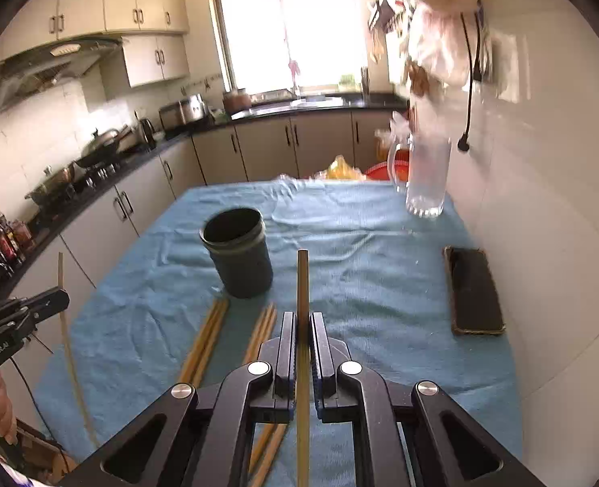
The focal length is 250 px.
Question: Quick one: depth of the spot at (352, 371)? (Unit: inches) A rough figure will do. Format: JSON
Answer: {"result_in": 3}

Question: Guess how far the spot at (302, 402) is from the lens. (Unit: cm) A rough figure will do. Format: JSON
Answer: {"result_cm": 10}

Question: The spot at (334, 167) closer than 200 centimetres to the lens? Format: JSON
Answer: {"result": true}

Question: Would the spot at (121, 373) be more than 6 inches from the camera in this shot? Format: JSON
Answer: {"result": true}

